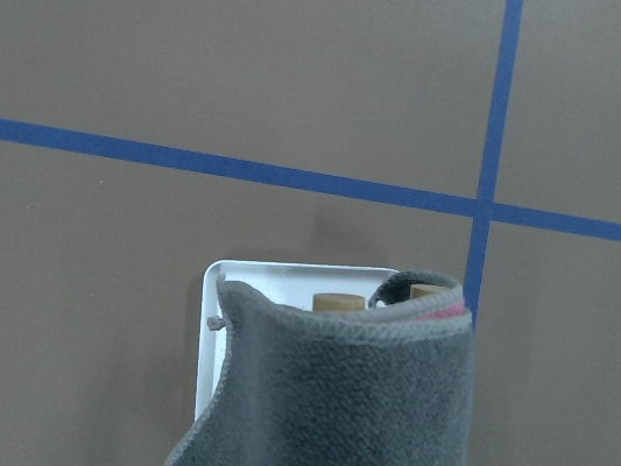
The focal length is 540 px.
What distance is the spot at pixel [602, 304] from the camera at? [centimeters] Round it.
~32 centimeters

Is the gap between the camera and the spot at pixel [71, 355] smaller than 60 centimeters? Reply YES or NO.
YES

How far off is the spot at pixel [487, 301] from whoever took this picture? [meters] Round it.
~0.30 meters

